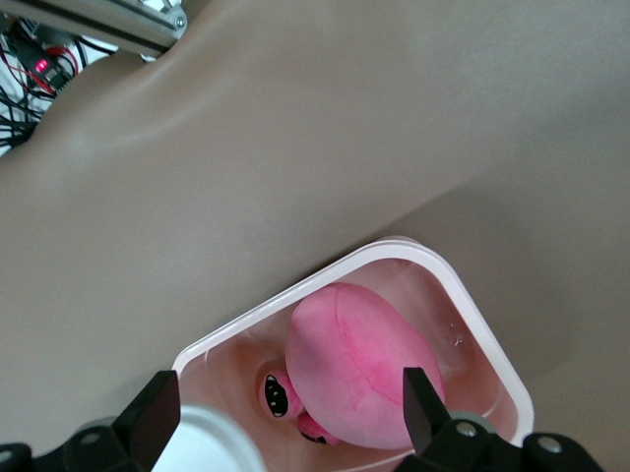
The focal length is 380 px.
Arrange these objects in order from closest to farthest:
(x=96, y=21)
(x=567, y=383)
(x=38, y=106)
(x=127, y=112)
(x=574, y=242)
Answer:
(x=96, y=21) < (x=574, y=242) < (x=567, y=383) < (x=127, y=112) < (x=38, y=106)

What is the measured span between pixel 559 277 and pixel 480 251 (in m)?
0.090

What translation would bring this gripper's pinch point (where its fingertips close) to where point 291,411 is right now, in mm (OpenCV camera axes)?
(-19, 144, 279)

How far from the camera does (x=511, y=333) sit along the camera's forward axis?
1.479 ft

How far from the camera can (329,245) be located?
0.476 m

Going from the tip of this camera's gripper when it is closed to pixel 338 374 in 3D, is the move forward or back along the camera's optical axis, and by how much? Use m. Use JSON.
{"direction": "forward", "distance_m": 0.196}

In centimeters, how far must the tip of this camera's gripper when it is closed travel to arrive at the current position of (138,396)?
6.2

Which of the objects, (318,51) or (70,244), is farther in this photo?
(70,244)

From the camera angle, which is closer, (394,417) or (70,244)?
(394,417)

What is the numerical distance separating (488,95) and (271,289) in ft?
1.134

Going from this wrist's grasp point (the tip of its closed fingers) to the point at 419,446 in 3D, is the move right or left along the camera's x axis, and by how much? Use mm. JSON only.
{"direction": "right", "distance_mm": 45}

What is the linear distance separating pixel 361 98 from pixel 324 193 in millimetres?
116

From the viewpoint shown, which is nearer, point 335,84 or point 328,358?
point 328,358

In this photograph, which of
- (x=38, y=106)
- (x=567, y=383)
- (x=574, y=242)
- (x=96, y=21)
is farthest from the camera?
(x=38, y=106)

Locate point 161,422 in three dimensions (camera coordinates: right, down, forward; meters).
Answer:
(-0.054, 0.065, 0.132)

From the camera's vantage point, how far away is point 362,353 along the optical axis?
353mm

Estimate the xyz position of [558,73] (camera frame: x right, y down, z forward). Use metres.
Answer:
(0.243, -0.166, 0.379)

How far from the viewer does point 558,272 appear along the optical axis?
424 millimetres

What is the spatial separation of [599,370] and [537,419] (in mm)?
95

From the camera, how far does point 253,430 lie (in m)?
0.475

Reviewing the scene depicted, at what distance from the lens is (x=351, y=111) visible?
436mm

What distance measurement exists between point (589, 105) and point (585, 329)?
0.246 metres

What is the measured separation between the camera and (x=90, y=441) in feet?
0.335

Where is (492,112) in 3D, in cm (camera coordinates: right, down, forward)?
(18.6, -13.3, 40.2)

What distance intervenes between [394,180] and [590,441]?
397 mm

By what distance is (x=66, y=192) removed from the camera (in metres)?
0.549

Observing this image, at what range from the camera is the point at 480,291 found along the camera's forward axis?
44.7 centimetres
